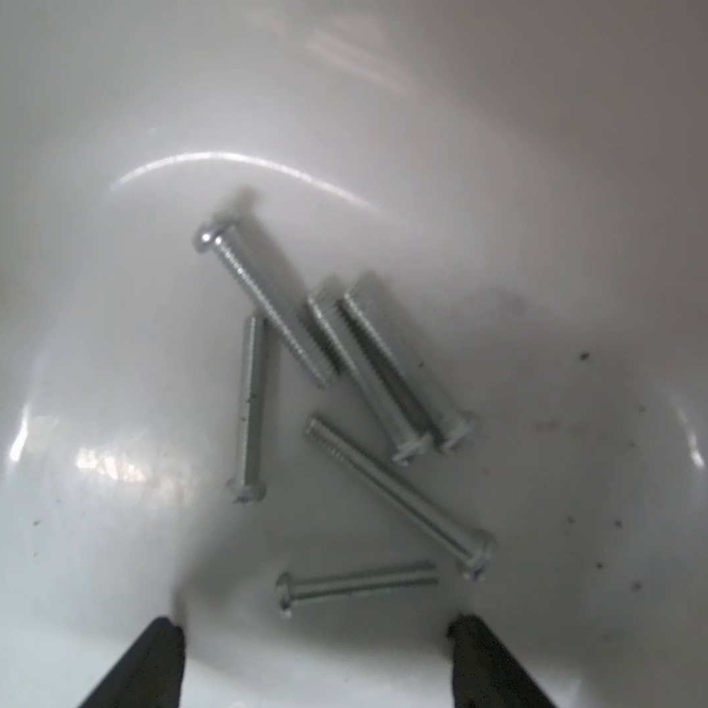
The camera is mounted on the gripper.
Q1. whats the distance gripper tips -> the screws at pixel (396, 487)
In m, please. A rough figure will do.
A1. Close to 0.04 m.

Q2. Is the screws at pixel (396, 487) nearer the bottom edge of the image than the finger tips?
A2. No.

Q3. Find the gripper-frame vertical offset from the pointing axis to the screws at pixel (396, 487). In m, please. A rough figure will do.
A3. Shift 0.03 m up.

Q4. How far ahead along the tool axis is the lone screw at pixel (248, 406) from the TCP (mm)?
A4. 11 mm forward.

